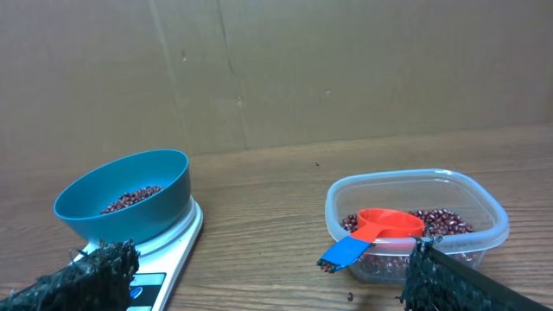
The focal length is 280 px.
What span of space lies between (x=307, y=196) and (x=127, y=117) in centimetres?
48.4

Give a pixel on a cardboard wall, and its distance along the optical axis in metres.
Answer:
[346, 70], 0.558 metres

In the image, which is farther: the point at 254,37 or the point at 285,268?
the point at 254,37

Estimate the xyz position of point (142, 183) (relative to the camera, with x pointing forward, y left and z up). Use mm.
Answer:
(449, 212, -47)

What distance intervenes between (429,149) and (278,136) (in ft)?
0.993

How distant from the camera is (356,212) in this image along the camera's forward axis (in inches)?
13.53

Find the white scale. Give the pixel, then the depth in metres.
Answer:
(155, 258), 0.338 metres

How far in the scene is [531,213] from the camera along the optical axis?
1.108 ft

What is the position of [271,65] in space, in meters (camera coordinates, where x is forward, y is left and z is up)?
(0.573, 0.005, 0.182)

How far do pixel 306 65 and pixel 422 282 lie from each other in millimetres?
526

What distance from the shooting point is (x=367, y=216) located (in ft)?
1.008

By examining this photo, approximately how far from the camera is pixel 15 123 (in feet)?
2.347

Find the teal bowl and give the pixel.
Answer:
[125, 207]

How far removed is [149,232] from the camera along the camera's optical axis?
1.097 ft

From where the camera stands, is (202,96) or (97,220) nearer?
(97,220)

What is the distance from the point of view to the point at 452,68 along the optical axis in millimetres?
530

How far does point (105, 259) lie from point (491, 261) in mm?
354

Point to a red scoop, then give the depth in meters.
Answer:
(385, 226), 0.264 meters

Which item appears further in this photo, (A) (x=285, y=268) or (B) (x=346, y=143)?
(B) (x=346, y=143)

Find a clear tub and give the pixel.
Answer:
(397, 266)

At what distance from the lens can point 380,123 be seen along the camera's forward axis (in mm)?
592

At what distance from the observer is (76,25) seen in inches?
23.31
